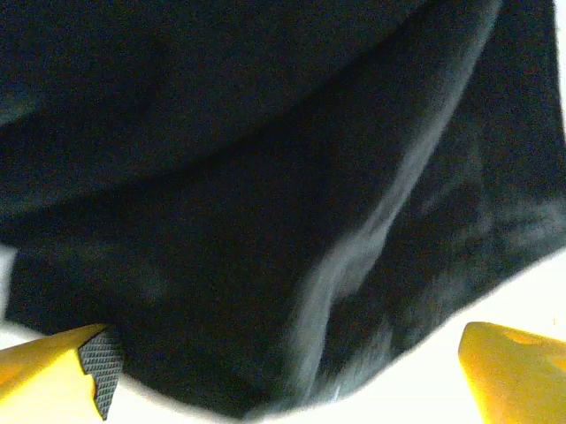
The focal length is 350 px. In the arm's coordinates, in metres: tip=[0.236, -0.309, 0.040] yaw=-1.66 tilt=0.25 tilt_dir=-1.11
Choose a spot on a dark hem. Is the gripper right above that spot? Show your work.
Dark hem: pixel (305, 389)
Where the gripper would land: (285, 328)
Offset right in the picture ≈ 0.006 m
Offset up in the picture ≈ -0.025 m
Picture right, in the arm's axes = (cos(yaw), sin(yaw)) = (cos(-1.66), sin(-1.66)) = (-0.089, -0.996)
Picture up, in the arm's axes = (-sin(yaw), cos(yaw)) = (0.996, -0.089)
Move = offset right * picture right + offset up * picture up = 0.006 * (-0.089, -0.996) + (-0.025) * (0.996, -0.089) = (-0.025, -0.004) m
New position = tip + move = (0.236, -0.309) + (-0.025, -0.004) = (0.211, -0.313) m
Distance to move = sqrt((-0.025)^2 + (-0.004)^2) = 0.025 m
Lined up (within 0.02 m)? 0.025 >= 0.02, so no
